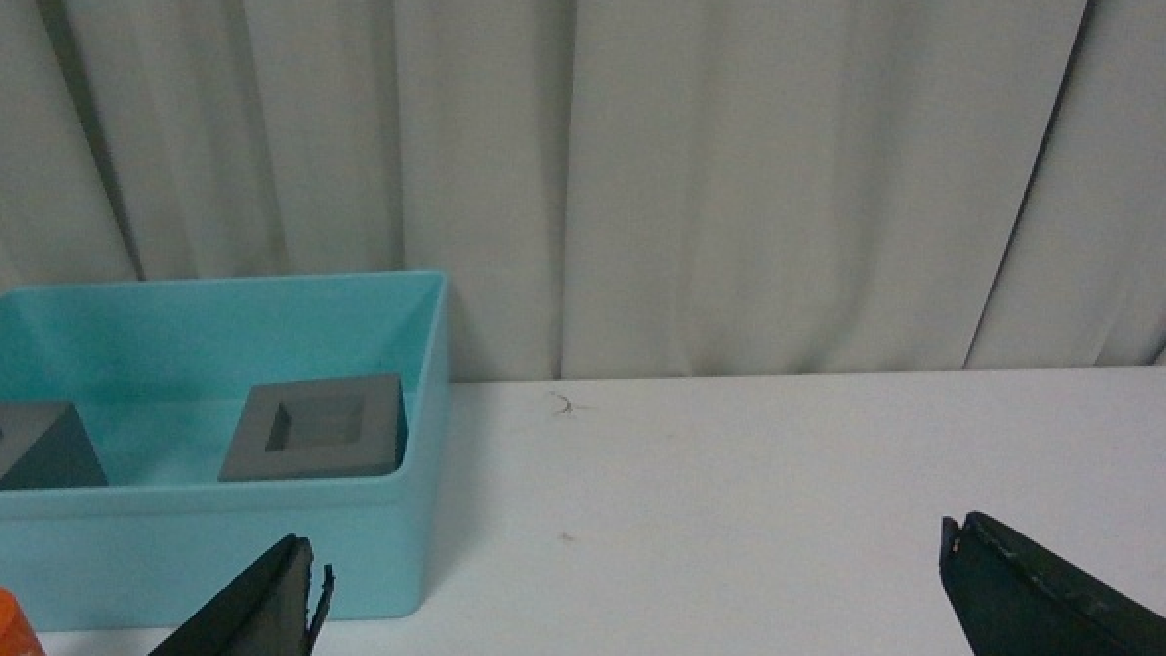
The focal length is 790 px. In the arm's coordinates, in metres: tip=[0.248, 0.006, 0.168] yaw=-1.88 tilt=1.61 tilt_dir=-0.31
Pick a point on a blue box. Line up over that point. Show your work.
Blue box: pixel (66, 568)
Where the gripper would land: below the picture
Offset right in the picture ≈ -0.248 m
Offset up in the picture ≈ 0.218 m
Picture right, in the arm's axes = (cos(yaw), sin(yaw)) = (cos(-1.88), sin(-1.88)) = (-0.304, -0.953)
Picture up, in the arm's axes = (-sin(yaw), cos(yaw)) = (0.953, -0.304)
Move = offset right × picture right + offset up × picture up = -0.248 × (-0.304, -0.953) + 0.218 × (0.953, -0.304) = (0.283, 0.170) m
Target = tip + move = (0.248, 0.006) + (0.283, 0.170) = (0.531, 0.176) m
Distance to move = √(0.283² + 0.170²) = 0.330 m
Lined up before moving (within 0.02 m)? 0.330 ≥ 0.02, so no
